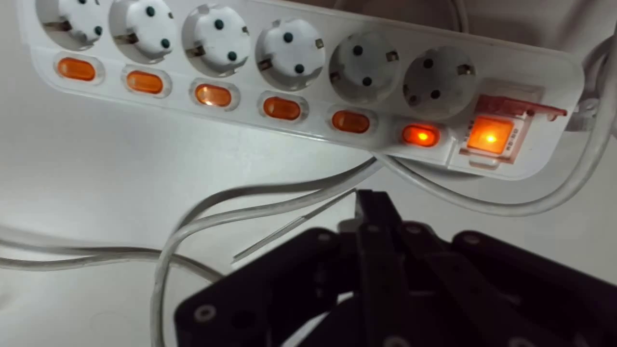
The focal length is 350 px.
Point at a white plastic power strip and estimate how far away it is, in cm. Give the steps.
Position in the image: (416, 59)
Opposite edges: (19, 20), (567, 122)
Span in the image = sqrt((567 - 19)^2 + (122 - 20)^2) = 557 px
Actual span: about 31.5 cm
Depth = focal length * actual span / span in the image = 350 * 31.5 / 557 = 19.8 cm
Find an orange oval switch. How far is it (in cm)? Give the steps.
Position in the image: (75, 69)
Opposite edges: (57, 65), (96, 73)
Span in the image = sqrt((96 - 57)^2 + (73 - 65)^2) = 40 px
Actual span: about 2.3 cm
Depth = focal length * actual span / span in the image = 350 * 2.3 / 40 = 20.1 cm
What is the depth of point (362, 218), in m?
0.15
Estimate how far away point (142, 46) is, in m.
0.22
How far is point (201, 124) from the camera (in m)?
0.26
